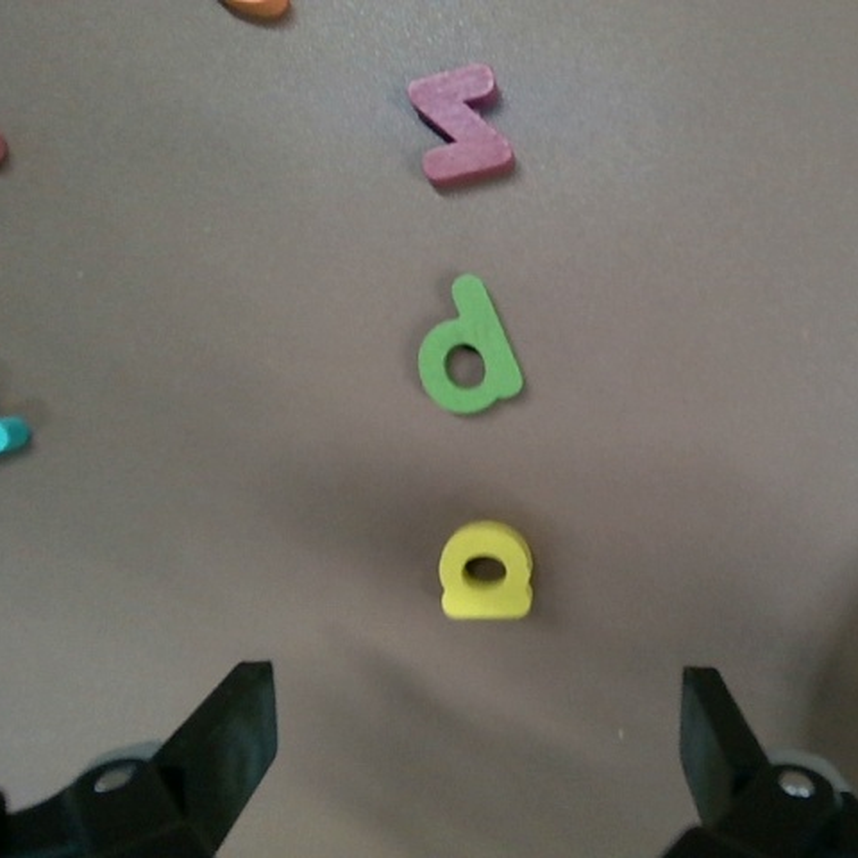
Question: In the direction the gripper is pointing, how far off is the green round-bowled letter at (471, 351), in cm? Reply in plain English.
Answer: Looking down the gripper's axis, the fingertips are behind the green round-bowled letter at (471, 351) by 2.8 centimetres.

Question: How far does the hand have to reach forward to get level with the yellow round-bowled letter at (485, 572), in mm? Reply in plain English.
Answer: Projected onto the approach axis, the distance from the fingertips to the yellow round-bowled letter at (485, 572) comes to 30 millimetres.

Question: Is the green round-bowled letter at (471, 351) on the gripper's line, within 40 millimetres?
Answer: Nope.

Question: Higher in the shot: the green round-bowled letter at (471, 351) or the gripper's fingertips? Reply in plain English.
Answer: In the shot, the green round-bowled letter at (471, 351) appears higher than the gripper's fingertips.

